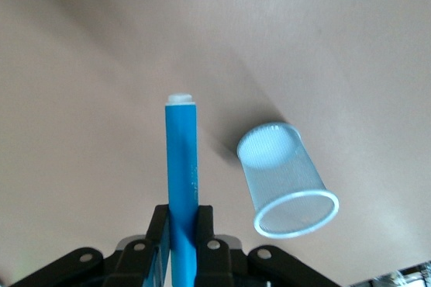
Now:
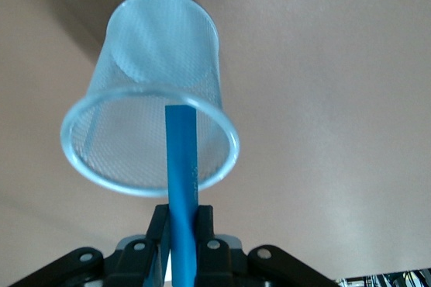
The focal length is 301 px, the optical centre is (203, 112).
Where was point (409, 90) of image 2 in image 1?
[418, 138]
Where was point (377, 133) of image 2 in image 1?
[404, 164]
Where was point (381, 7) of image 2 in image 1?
[391, 106]
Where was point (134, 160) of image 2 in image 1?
[277, 218]
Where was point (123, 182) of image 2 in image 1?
[277, 232]
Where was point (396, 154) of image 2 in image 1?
[419, 174]
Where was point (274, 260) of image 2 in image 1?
on the gripper
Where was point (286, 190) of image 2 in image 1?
[347, 210]
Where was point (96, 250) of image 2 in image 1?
on the gripper
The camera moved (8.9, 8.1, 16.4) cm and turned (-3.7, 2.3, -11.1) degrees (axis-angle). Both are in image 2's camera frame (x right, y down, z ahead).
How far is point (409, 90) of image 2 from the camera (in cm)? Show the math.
Match in image 1: (418, 138)
Lens distortion: small
Corrected for the turn = (418, 138) rotated by (3.7, -2.3, 11.1) degrees = (392, 157)
Disparity in y = 157 - 90 = 67 px
Pixels from centre = 157 - 112 = 45 px
Depth = (focal length × move down - pixels from centre × move ahead) / disparity = (301 × 8.1 - 45 × 16.4) / 67 = (2438.1 - 738) / 67 = 1700.1 / 67 = 25.4 cm
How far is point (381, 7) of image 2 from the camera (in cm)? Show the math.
Match in image 1: (391, 106)
Lens distortion: small
Corrected for the turn = (391, 106) rotated by (3.7, -2.3, 11.1) degrees = (374, 121)
Disparity in y = 121 - 7 = 114 px
Pixels from centre = 121 - 112 = 9 px
Depth = (focal length × move down - pixels from centre × move ahead) / disparity = (301 × 8.1 - 9 × 16.4) / 114 = (2438.1 - 147.6) / 114 = 2290.5 / 114 = 20.1 cm
